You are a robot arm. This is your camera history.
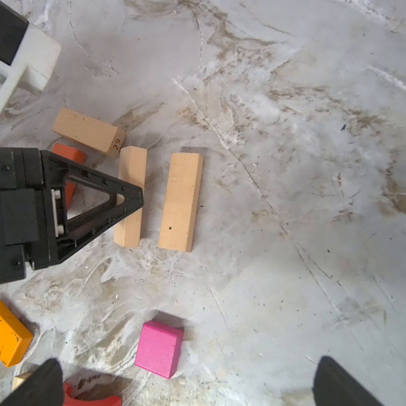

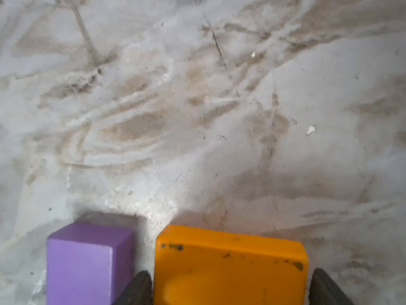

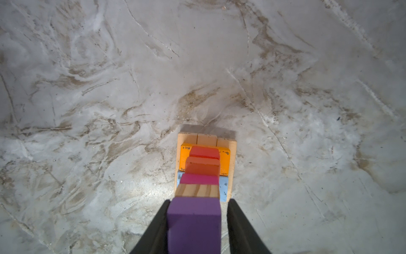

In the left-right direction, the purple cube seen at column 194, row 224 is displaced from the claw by 0.2 cm to the left.
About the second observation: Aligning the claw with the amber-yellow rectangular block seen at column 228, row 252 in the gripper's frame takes 0.0 cm to the left and 1.5 cm up.
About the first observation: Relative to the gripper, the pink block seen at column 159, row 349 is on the left.
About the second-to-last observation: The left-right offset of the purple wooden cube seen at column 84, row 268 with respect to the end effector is 5.7 cm to the left.
